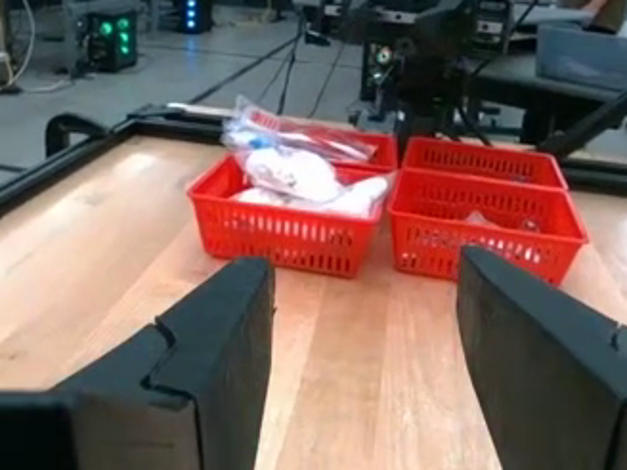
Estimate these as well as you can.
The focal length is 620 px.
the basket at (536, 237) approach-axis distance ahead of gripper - 12.5 inches
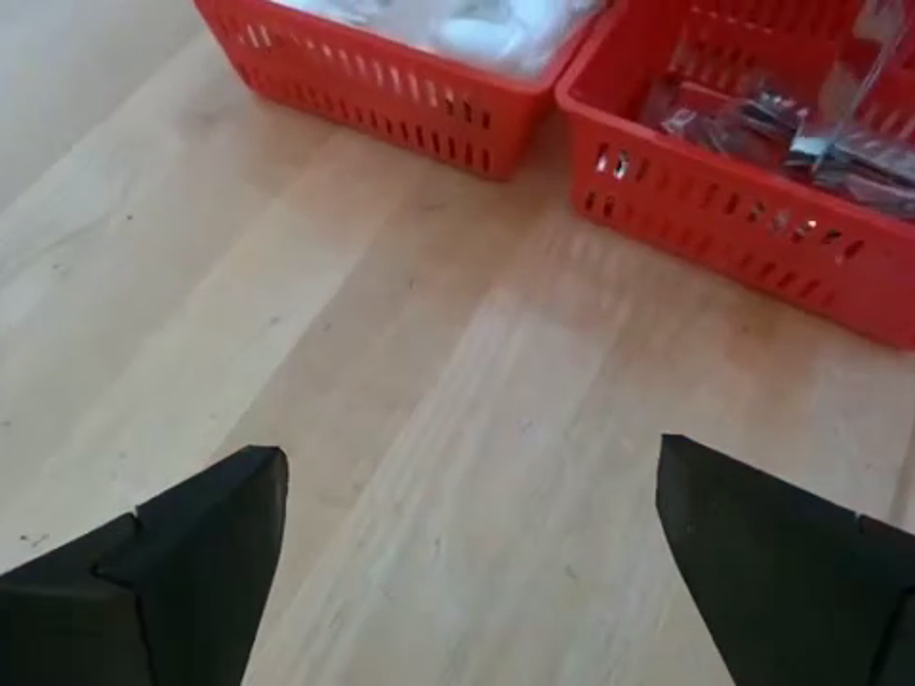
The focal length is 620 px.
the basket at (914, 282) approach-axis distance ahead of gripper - 3.1 inches
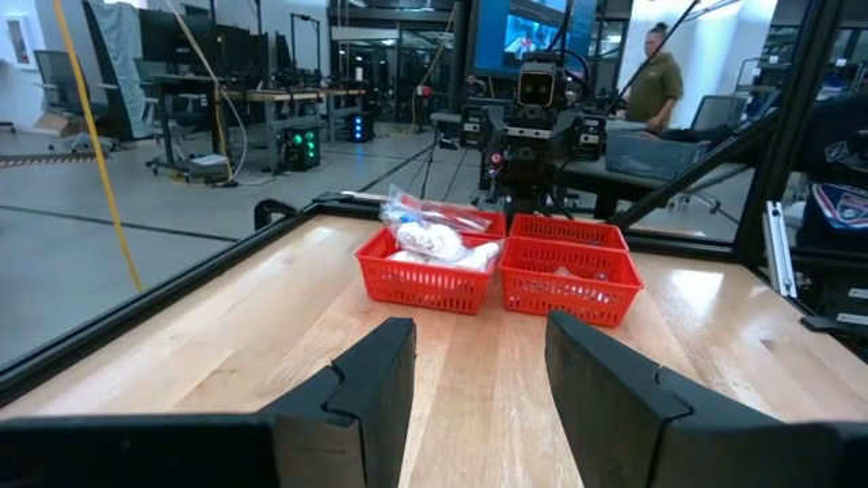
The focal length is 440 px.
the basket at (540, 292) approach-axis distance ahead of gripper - 13.3 inches
